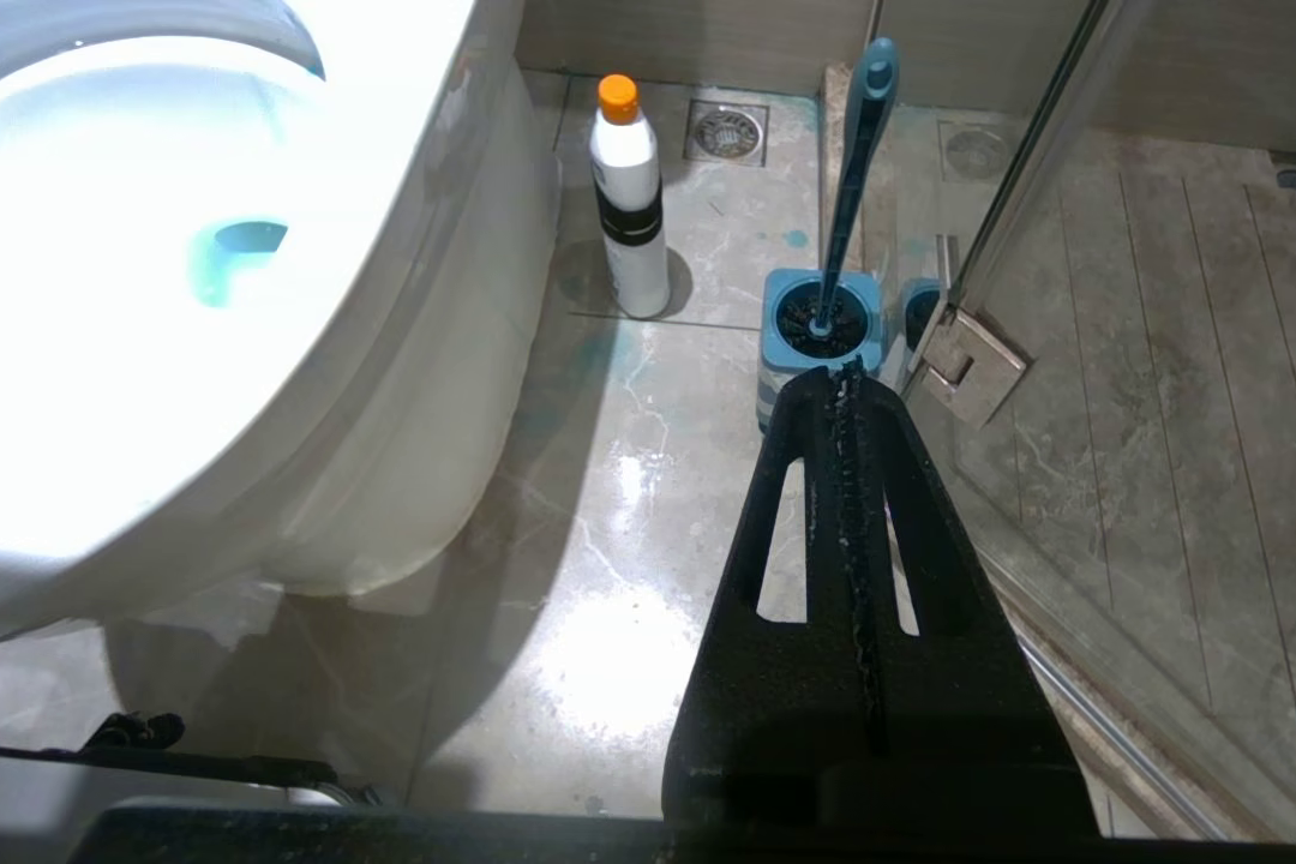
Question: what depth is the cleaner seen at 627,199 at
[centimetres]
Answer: 68.1 cm from the camera.

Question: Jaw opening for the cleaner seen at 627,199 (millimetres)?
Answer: Close to 59 mm.

